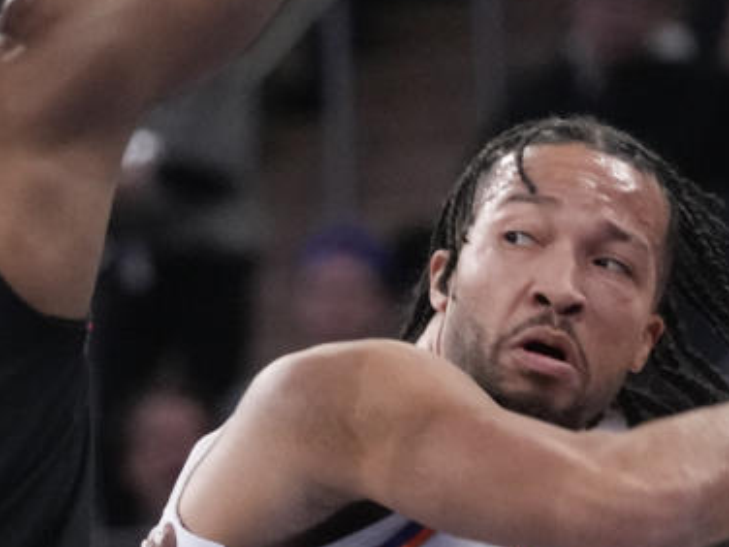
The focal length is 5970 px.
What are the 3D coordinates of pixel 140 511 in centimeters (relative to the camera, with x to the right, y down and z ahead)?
(-72, 77, 1928)

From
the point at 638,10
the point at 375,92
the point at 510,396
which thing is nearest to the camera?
the point at 510,396

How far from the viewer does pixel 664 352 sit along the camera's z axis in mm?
8844

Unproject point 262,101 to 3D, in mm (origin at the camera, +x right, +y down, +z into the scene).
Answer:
(-435, -733, 25478)

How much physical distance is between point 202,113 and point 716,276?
529 inches

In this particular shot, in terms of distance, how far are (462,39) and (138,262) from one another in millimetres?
5308

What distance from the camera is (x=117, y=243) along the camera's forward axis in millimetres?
20601

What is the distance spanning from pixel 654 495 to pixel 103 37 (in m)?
0.82

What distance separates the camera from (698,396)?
879 cm

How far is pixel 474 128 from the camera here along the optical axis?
938 inches

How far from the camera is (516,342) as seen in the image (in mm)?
7641

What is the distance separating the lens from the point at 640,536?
21.9ft

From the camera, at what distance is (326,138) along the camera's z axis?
988 inches

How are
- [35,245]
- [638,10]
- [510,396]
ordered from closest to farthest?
[35,245] < [510,396] < [638,10]

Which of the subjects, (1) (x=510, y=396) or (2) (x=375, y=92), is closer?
(1) (x=510, y=396)

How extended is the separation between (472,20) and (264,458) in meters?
18.2

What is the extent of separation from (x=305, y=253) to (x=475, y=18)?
165 inches

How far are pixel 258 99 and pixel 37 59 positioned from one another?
61.9ft

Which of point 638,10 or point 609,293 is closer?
point 609,293

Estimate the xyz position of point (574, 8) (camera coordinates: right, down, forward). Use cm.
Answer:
(79, -99, 2233)

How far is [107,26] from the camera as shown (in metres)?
6.48

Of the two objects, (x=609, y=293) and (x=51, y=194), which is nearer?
(x=51, y=194)

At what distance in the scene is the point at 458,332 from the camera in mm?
7882
